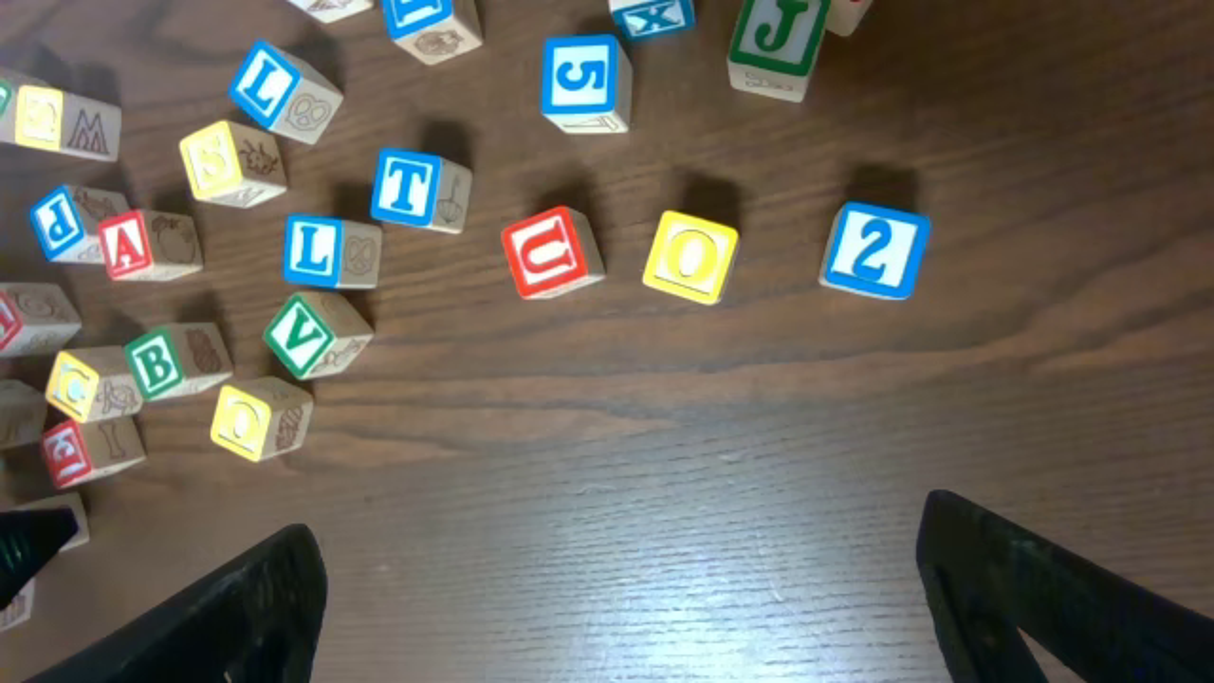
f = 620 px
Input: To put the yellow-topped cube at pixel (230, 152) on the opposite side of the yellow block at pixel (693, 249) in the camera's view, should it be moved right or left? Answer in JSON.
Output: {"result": "right"}
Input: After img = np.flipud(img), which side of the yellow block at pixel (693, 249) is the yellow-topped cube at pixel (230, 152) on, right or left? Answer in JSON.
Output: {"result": "left"}
